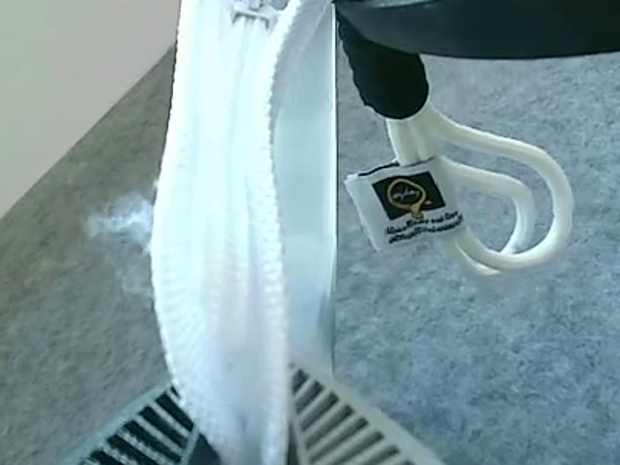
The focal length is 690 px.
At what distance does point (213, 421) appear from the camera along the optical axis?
0.109m

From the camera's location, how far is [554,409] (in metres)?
0.269

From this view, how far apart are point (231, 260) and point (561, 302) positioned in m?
0.219

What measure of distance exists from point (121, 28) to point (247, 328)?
0.478m

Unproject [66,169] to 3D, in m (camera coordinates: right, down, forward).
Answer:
(-0.189, -0.049, 0.529)

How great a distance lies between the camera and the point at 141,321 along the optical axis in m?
0.389

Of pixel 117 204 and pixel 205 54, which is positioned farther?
pixel 117 204

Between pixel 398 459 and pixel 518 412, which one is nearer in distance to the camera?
pixel 398 459

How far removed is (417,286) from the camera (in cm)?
33.0

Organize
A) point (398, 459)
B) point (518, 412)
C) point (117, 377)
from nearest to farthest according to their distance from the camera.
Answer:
1. point (398, 459)
2. point (518, 412)
3. point (117, 377)

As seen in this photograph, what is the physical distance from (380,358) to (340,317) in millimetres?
33

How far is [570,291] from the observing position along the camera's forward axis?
29.9cm

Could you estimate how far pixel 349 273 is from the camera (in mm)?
352

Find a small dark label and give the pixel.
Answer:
[406, 208]

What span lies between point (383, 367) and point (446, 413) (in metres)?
0.036

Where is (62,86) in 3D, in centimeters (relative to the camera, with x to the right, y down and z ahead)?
(-18.8, -11.1, 51.8)

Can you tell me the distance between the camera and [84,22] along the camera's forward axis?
1.688 feet

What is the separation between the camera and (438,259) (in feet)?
1.098
